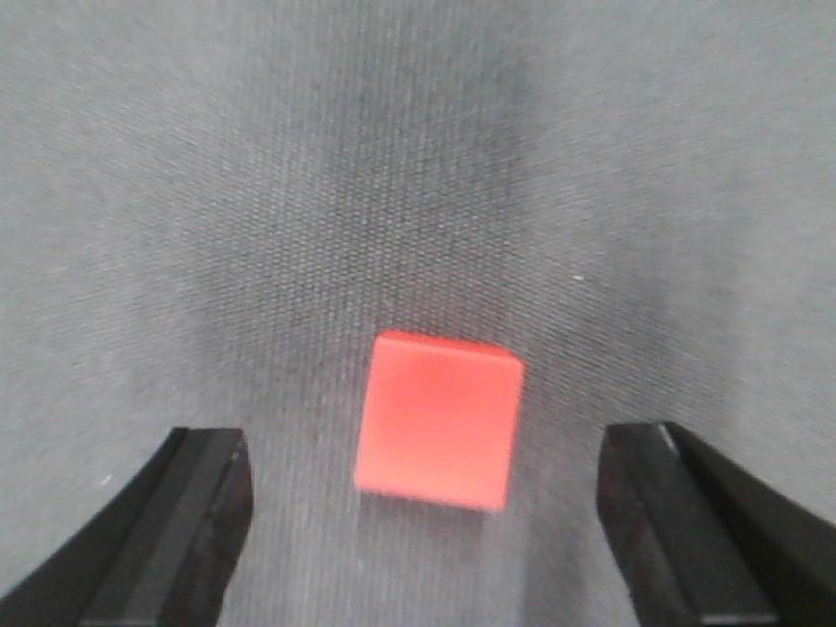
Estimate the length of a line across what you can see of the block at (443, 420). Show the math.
Real span ~ 3.5 cm
Endpoints: (363, 409), (515, 431)
Apparent span = sqrt((515 - 363)**2 + (431 - 409)**2) = 154 px
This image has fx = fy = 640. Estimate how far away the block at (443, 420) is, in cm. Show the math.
Distance = focal length * real span / apparent span = 640 * 3.5 / 154 = 14.5 cm
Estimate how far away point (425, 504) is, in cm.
18.0
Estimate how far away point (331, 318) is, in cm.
18.0
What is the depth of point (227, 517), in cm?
10.1
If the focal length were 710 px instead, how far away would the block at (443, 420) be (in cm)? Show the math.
Distance = focal length * real span / apparent span = 710 * 3.5 / 154 = 16.1 cm
